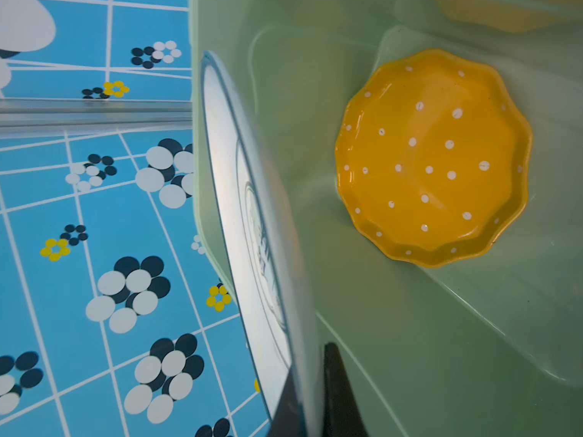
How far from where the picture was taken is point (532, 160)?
19.7 centimetres

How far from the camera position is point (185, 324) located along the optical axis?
0.47 m

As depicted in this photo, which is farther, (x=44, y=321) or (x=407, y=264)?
(x=44, y=321)

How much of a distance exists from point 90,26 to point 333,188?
0.38 m

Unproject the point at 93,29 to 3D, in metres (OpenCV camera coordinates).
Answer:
(-0.267, -0.238, 0.358)

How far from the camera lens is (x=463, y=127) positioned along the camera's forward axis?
21.4 cm

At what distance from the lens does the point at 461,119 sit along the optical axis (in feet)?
0.70

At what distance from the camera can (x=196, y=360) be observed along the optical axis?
45.8cm

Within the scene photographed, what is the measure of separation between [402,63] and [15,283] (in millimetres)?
542

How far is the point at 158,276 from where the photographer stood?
1.524 feet

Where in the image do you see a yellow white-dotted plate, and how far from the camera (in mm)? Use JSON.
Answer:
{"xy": [432, 160], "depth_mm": 240}

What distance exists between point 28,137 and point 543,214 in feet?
2.16

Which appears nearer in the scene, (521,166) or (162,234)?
(521,166)

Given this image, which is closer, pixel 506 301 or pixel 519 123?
pixel 519 123

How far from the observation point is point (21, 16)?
12.44 inches

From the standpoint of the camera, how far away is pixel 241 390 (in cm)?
48.2

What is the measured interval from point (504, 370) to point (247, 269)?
0.23 meters

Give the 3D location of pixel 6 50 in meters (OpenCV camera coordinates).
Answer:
(-0.357, -0.196, 0.340)
